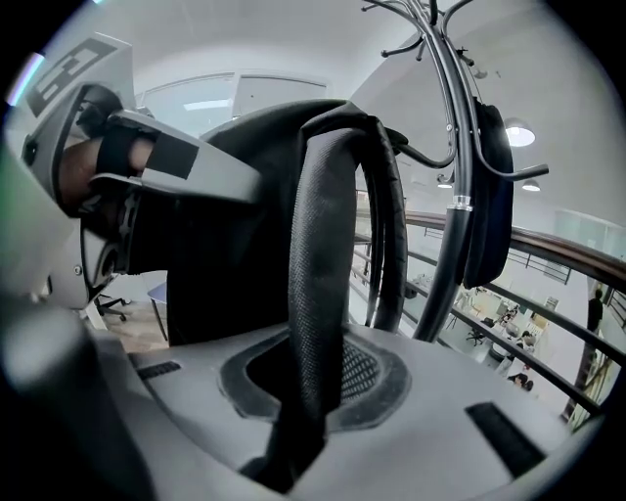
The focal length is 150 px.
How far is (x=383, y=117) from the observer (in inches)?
95.54

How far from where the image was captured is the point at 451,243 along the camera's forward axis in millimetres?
178

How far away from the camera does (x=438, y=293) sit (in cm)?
19.9

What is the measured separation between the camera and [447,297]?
0.189 m

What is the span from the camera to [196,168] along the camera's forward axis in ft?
0.170

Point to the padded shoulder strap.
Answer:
(324, 264)

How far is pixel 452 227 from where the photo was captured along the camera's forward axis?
0.573 ft

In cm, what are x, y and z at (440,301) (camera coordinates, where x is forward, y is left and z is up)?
(19.6, -20.4, -8.7)

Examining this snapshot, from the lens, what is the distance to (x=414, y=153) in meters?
0.156

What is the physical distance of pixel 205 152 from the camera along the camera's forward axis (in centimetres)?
5.3
